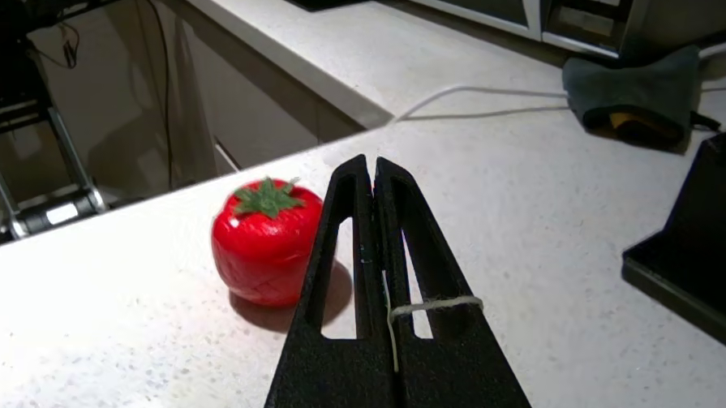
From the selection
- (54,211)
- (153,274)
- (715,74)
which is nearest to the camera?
(153,274)

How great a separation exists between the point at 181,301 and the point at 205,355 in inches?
1.93

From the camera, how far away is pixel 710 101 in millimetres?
557

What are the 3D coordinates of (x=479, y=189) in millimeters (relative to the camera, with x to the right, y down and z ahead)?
(91, -11, 423)

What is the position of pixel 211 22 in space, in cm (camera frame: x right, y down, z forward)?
(-29.6, -35.5, 102.1)

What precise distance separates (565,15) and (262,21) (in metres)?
0.437

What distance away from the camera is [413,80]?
1.991 feet

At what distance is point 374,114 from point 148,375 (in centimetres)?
36.6

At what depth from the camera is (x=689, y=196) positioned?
1.053 feet

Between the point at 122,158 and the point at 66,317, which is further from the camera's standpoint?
the point at 122,158

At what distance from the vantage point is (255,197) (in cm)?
31.4

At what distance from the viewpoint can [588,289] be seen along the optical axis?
1.103ft

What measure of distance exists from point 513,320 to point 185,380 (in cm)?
18.7

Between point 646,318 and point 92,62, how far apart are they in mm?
1498

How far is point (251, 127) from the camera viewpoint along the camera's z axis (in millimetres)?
1021

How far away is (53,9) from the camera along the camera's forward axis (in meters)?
1.031

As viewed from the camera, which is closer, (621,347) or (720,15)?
(621,347)

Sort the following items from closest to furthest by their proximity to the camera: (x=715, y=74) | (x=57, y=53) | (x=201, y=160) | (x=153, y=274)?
1. (x=153, y=274)
2. (x=715, y=74)
3. (x=57, y=53)
4. (x=201, y=160)

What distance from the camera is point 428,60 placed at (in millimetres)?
652

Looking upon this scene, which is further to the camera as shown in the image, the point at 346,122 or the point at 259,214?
the point at 346,122

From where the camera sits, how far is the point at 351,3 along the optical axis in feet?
2.832

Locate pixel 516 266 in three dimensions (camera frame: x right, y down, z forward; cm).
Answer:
(9.9, 4.0, 35.0)

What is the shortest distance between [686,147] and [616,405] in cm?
30.5
